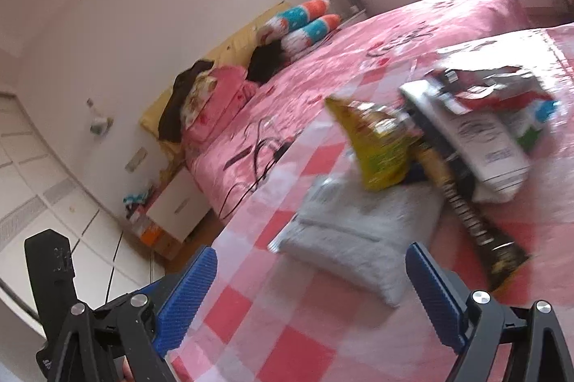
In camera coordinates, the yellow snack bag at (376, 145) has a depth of 8 in.
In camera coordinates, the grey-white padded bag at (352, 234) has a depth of 7 in.
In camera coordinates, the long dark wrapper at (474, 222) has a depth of 5 in.
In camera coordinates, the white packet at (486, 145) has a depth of 6 in.
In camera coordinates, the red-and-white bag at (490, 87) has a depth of 6 in.
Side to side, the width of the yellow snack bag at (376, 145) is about 2 in.
